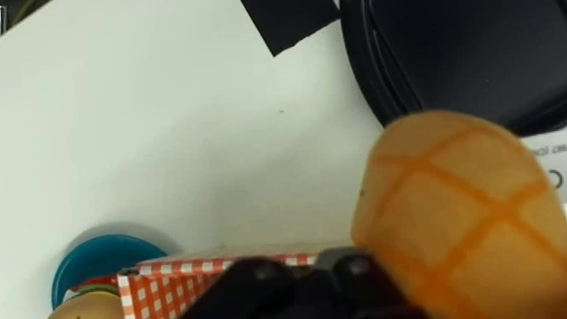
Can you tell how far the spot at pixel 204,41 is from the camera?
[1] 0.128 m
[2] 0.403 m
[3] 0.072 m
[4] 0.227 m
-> [2]
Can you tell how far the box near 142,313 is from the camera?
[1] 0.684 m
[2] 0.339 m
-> [2]
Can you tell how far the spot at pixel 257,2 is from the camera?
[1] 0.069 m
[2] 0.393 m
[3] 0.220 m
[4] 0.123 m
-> [2]
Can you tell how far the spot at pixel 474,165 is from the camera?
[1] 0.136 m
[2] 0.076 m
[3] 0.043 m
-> [1]
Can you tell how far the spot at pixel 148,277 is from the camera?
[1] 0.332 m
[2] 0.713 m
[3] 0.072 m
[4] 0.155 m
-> [1]
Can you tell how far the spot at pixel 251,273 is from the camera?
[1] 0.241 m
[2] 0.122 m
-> [2]
